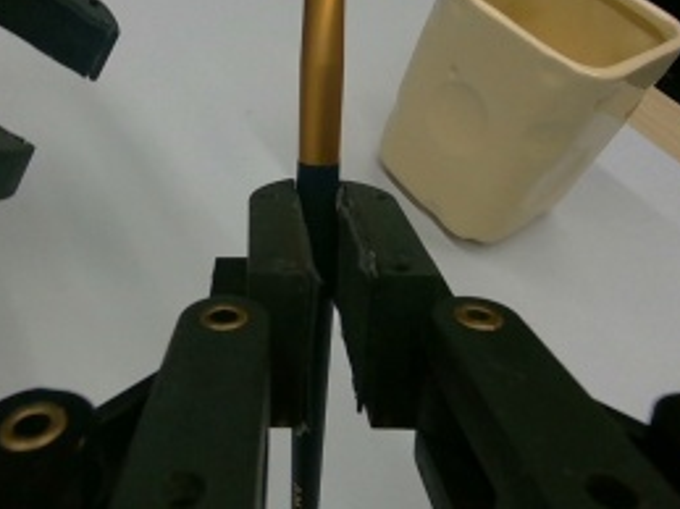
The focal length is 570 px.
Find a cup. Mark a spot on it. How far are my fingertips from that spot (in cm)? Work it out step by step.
Where the fingertips would meet: at (311, 226), depth ≈ 11.2 cm
Cup: at (544, 48), depth ≈ 20.2 cm
Ahead = object depth - fingertip depth = 20.2 - 11.2 = 9.0 cm
Right of the fingertips ≈ 9.0 cm
Down from the fingertips ≈ -5.8 cm
Total distance = √(ahead² + right² + down²) = √(9.0² + 9.0² + (-5.8)²) = 14.0 cm
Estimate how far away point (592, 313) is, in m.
0.264
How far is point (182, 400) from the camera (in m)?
0.054
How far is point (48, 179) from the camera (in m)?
0.272
